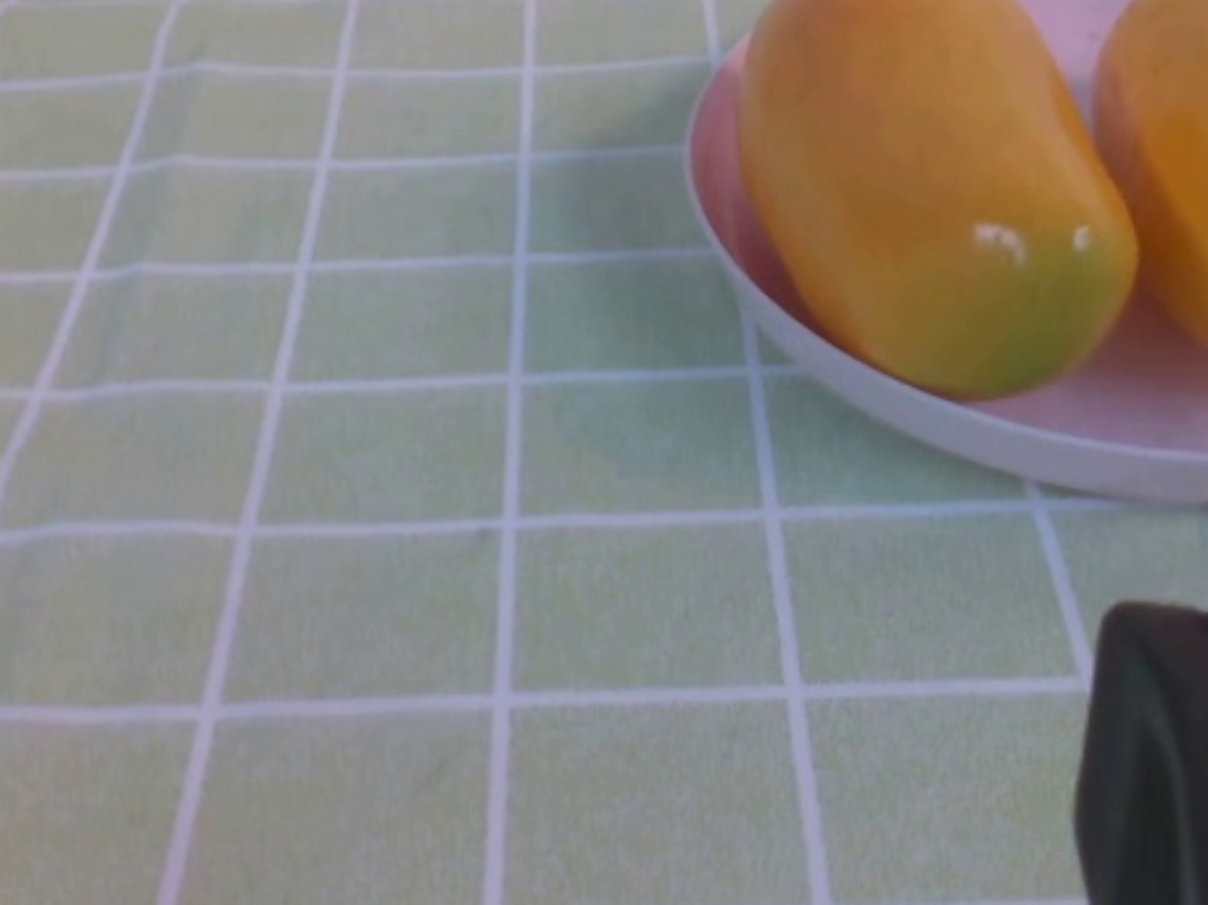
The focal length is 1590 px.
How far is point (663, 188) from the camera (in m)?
0.368
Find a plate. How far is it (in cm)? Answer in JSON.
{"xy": [1156, 418], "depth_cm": 30.1}
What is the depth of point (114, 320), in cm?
34.2
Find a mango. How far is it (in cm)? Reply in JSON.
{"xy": [935, 199], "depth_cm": 27.1}
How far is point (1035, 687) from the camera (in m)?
0.259
